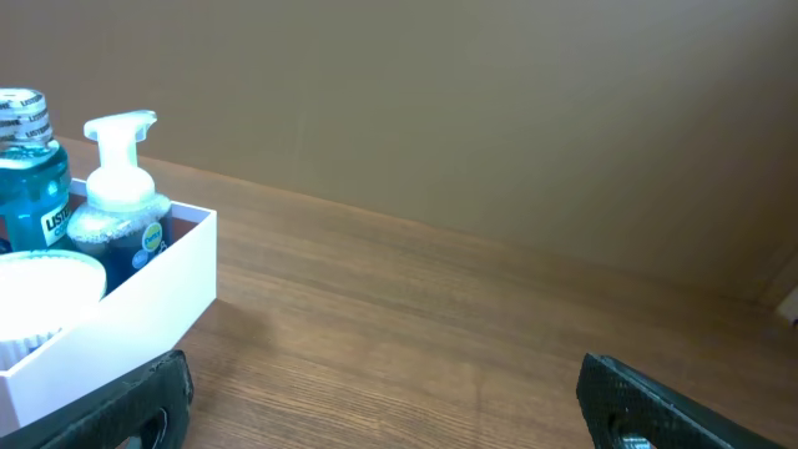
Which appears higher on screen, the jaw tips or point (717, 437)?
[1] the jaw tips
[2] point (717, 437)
[1] the jaw tips
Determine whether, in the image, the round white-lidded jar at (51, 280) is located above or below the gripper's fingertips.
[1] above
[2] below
[1] above
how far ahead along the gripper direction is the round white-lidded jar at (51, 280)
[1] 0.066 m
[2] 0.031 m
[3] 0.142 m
[3] 0.142 m
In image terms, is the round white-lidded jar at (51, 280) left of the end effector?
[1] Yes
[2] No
[1] Yes
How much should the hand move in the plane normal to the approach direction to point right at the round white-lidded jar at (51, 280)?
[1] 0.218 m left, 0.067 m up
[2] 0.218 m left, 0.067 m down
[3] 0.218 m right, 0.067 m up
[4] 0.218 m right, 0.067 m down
[2] 0.218 m left, 0.067 m down
